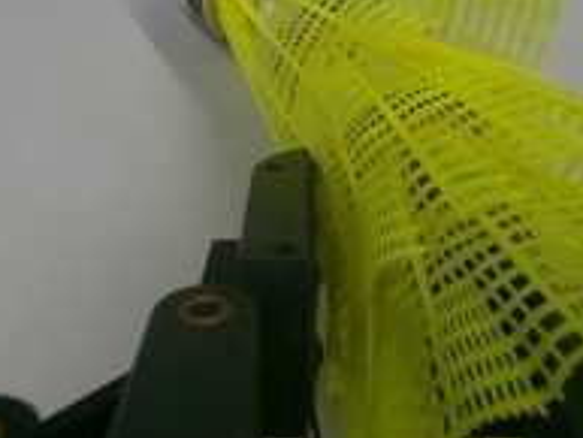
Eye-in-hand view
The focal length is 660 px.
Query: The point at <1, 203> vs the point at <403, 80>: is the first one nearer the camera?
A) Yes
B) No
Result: B) No
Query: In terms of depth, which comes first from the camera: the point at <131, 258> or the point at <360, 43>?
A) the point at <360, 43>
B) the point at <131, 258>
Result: A) the point at <360, 43>
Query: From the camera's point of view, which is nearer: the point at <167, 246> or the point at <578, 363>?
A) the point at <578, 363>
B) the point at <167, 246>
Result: A) the point at <578, 363>
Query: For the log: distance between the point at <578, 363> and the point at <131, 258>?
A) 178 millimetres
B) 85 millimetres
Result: B) 85 millimetres
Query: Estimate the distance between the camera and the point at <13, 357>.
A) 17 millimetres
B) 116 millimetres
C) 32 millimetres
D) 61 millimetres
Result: B) 116 millimetres
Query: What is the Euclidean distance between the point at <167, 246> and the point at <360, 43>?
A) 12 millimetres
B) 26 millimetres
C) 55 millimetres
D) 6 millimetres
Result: C) 55 millimetres
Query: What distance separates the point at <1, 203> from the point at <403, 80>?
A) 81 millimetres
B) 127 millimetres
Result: A) 81 millimetres
